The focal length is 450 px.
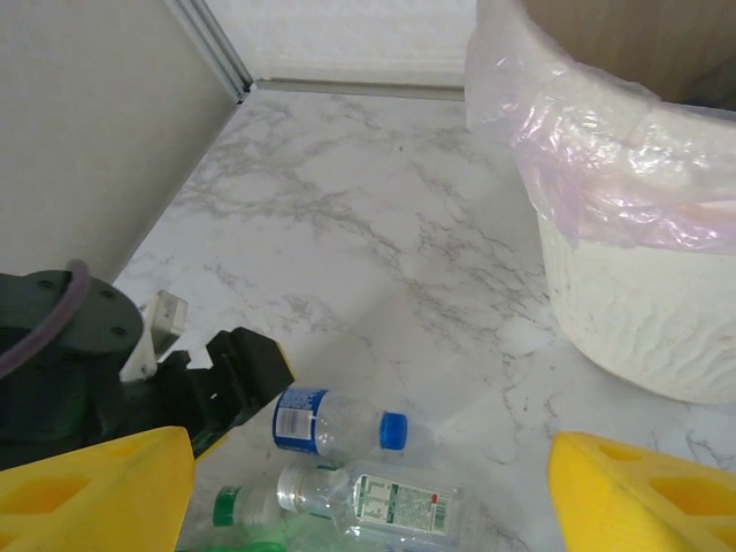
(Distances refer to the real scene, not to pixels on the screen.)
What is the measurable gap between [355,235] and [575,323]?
27.4cm

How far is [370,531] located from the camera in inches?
13.11

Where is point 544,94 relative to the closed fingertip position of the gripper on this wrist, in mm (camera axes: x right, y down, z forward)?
(64, -103, 70)

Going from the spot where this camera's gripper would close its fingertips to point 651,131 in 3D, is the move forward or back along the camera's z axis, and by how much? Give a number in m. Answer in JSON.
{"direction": "forward", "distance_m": 0.047}

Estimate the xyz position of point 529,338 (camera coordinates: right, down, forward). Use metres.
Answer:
(0.150, 0.054, 0.417)

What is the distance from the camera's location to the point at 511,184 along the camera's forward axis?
19.97 inches

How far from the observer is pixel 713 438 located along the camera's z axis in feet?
1.10

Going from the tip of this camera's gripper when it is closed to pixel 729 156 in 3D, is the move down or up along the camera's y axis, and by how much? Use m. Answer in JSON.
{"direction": "up", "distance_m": 0.072}

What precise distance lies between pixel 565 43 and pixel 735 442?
1.021 feet

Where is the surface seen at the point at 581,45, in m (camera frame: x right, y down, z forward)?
(0.142, -0.156, 0.299)

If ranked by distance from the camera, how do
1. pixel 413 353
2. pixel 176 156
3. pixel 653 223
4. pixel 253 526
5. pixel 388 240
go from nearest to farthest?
pixel 653 223 → pixel 253 526 → pixel 413 353 → pixel 388 240 → pixel 176 156

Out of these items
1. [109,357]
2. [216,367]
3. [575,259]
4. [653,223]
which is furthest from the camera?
[216,367]

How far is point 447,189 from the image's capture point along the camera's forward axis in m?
0.53

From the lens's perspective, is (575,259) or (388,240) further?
(388,240)

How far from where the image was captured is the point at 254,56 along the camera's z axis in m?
0.77

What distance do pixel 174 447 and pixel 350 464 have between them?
0.32 metres

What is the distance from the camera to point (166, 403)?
28.8 cm

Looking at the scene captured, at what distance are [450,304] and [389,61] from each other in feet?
1.26

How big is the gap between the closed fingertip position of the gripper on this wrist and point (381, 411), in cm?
33.1

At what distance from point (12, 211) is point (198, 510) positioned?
0.46 m

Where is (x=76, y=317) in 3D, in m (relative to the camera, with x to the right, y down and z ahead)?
(-0.132, 0.017, 0.203)

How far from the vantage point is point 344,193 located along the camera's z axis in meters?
0.58

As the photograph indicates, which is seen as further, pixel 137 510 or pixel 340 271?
pixel 340 271

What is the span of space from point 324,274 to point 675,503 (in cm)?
47.3

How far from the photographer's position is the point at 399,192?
1.817 ft

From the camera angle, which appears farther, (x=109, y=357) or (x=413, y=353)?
(x=413, y=353)

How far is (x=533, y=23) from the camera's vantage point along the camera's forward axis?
6.82 inches
